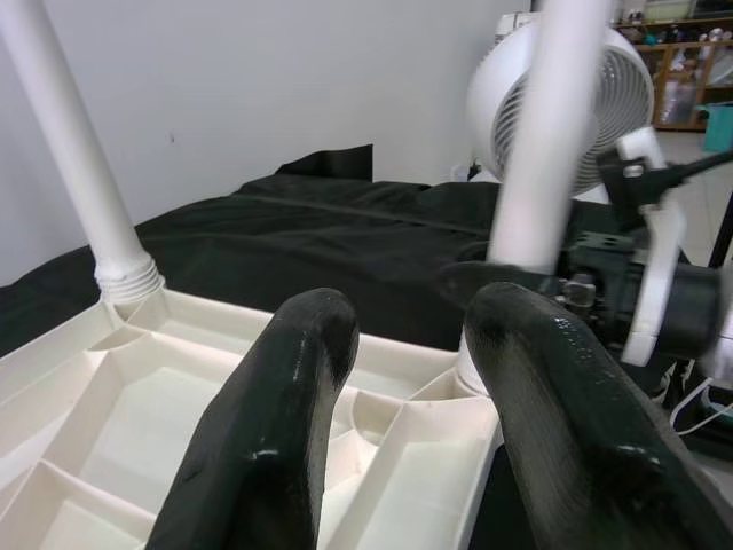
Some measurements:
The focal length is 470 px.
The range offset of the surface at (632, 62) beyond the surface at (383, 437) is 13.0 in.
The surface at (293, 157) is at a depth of 32.7 in.
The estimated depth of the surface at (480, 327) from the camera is 3.7 in.
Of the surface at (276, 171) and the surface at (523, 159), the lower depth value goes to the surface at (523, 159).
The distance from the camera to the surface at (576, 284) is 9.8 in.
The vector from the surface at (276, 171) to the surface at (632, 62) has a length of 22.0 in.
